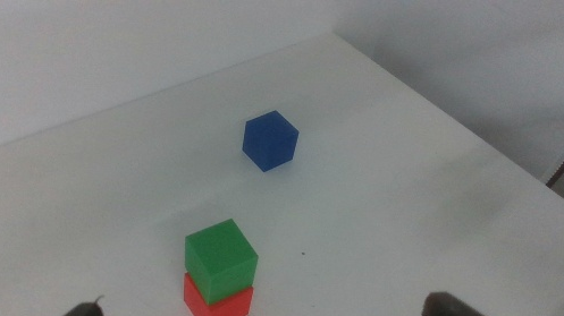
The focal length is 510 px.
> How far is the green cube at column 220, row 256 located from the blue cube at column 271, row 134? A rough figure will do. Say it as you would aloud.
twenty-four centimetres
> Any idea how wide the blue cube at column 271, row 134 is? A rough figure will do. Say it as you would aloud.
seven centimetres
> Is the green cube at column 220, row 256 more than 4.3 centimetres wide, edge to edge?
yes
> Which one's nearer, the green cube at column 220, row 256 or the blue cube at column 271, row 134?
the green cube
